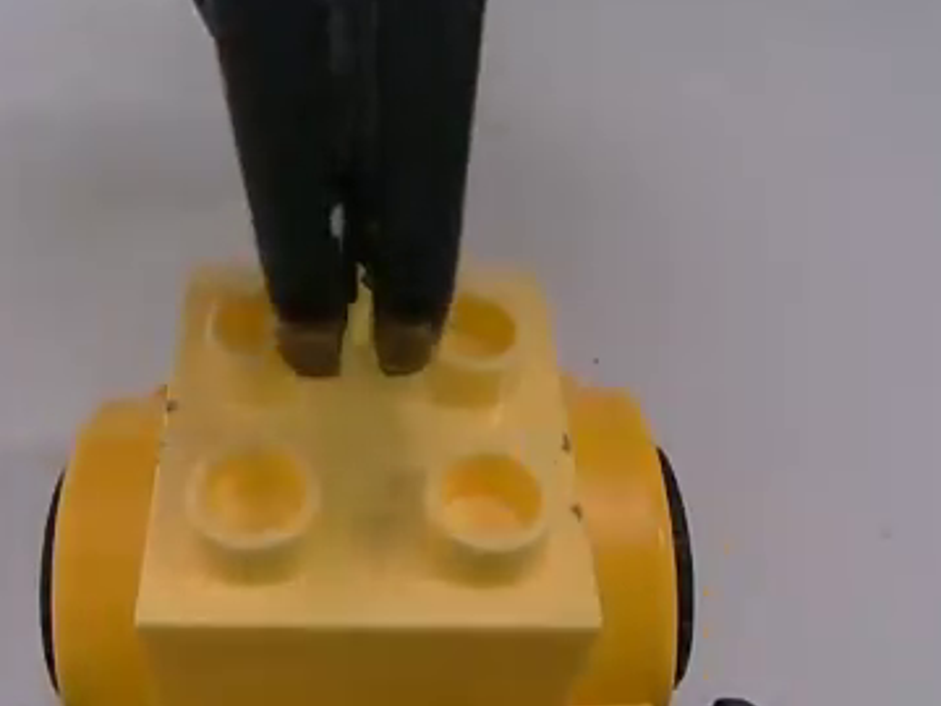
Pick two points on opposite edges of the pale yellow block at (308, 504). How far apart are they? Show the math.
True size ≈ 3.2 cm
Edge pixels: (152, 504), (576, 504)
Size in pixels = 576 - 152 = 424 px
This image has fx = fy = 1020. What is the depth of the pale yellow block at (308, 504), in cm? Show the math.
Distance from the camera = focal length · true size / size in pixels = 1020 · 3.2 / 424 = 7.7 cm
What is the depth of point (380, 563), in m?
0.073
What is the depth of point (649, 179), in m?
0.172
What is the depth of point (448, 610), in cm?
7.2
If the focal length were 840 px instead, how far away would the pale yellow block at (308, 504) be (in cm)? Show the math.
Distance from the camera = focal length · true size / size in pixels = 840 · 3.2 / 424 = 6.3 cm
